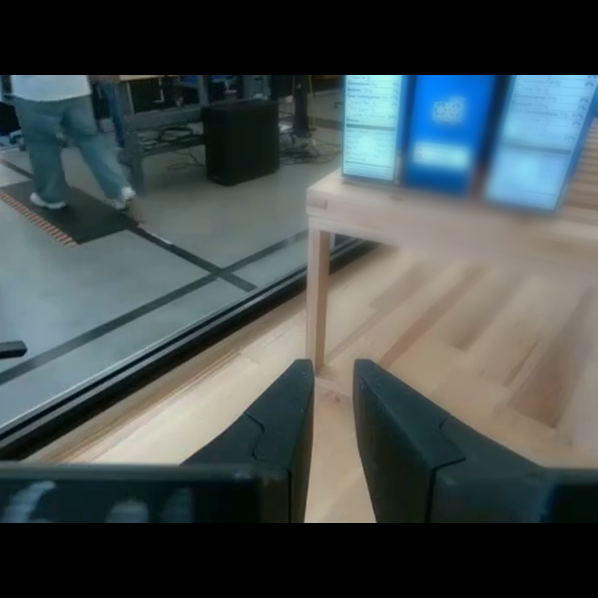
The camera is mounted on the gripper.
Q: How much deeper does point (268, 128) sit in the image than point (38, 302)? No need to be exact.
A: 148 centimeters
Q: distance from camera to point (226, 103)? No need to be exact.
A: 333 centimeters
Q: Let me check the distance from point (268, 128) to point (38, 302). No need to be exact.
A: 227 centimeters
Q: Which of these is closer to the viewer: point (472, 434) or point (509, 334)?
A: point (472, 434)
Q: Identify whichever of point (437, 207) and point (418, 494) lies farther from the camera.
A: point (437, 207)
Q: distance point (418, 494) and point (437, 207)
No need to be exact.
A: 21 centimeters
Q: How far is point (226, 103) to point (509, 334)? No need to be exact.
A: 337 centimeters
